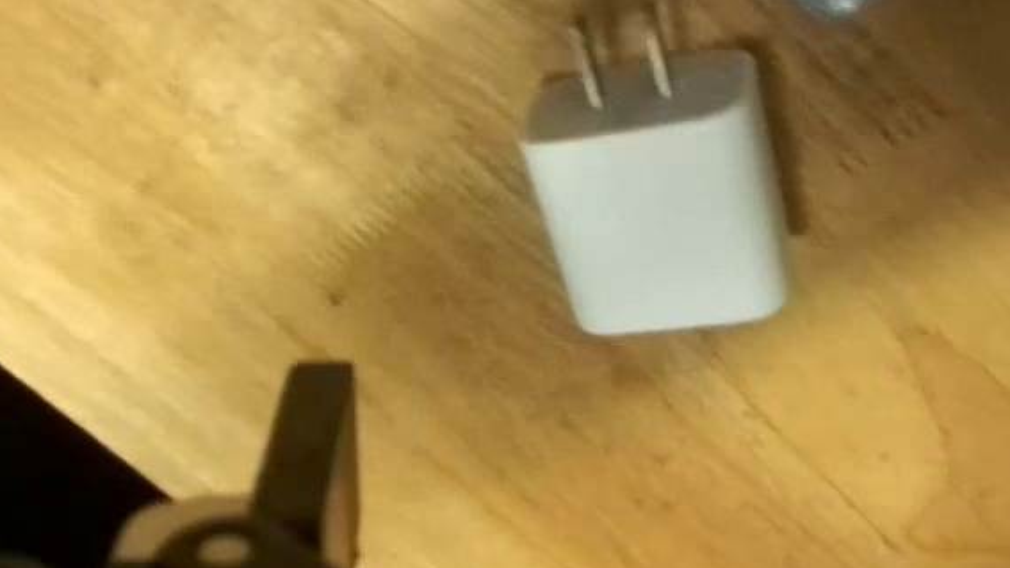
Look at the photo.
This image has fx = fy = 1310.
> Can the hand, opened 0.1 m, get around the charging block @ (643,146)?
yes
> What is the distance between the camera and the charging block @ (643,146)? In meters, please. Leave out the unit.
0.23
